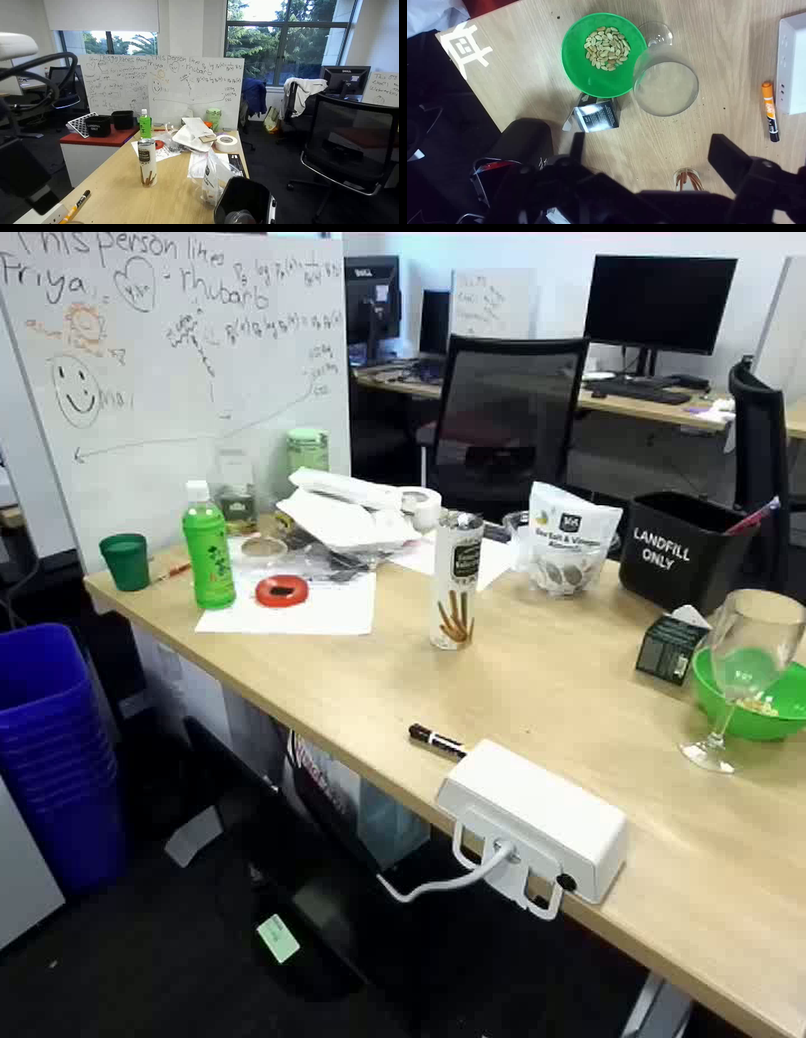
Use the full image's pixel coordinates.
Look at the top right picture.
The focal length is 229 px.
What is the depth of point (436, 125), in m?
1.650
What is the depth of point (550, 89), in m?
0.560
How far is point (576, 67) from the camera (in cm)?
47.4
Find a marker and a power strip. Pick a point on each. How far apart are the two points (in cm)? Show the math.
Marker: at (770, 112), depth ~ 49.2 cm
Power strip: at (794, 67), depth ~ 39.5 cm
Offset in the image plane ~ 8.3 cm
Depth offset = 49.2 - 39.5 = 9.7 cm
Straight-line distance = sqrt(offset in the image plane**2 + depth offset**2) = sqrt(8.3**2 + 9.7**2) = 12.8 cm
